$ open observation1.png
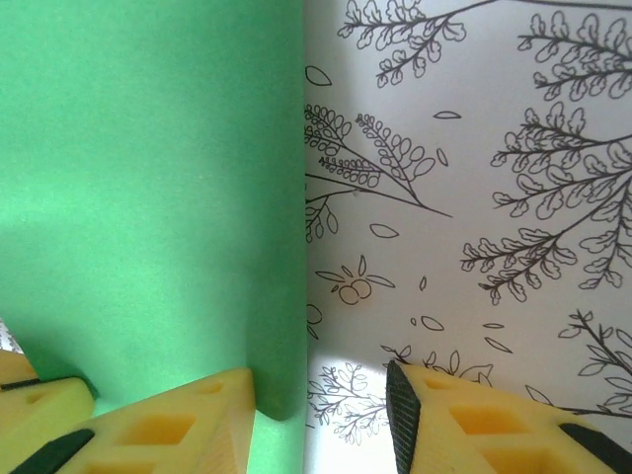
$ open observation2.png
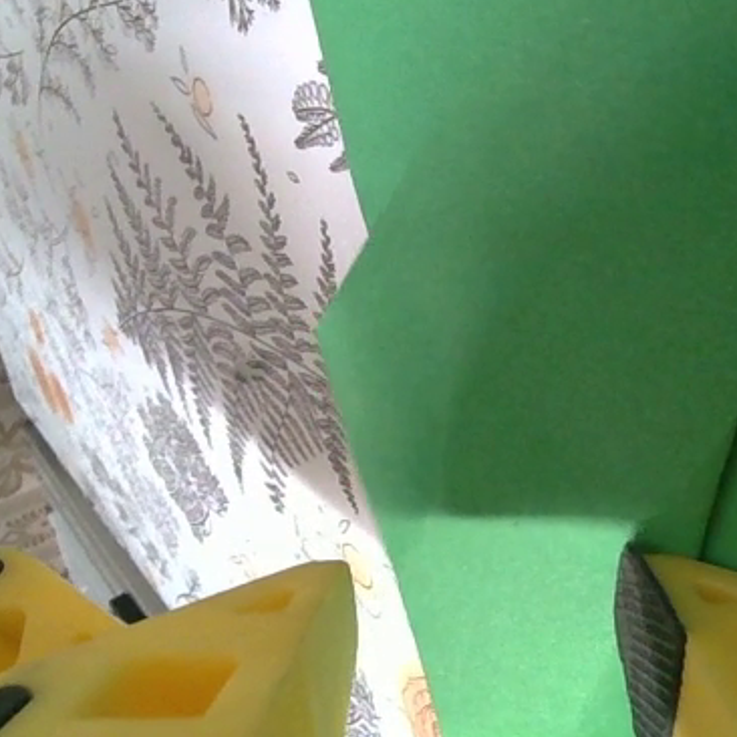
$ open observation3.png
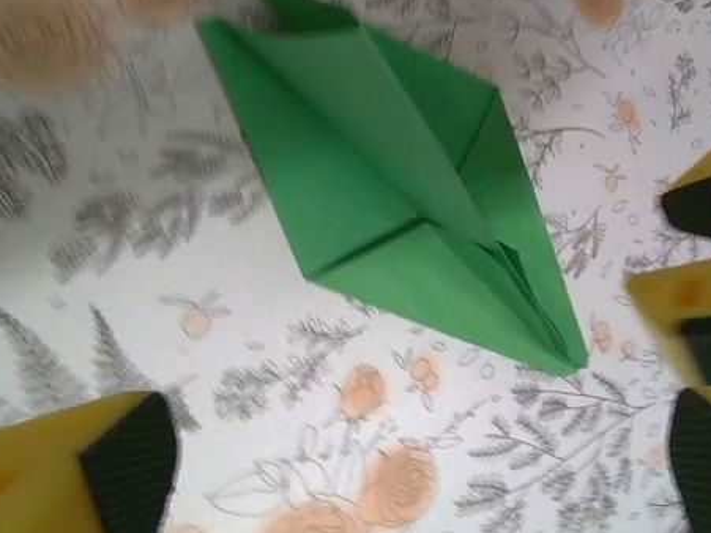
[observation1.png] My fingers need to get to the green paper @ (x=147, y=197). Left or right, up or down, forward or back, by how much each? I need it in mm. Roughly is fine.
42mm to the left / 41mm up / 18mm forward
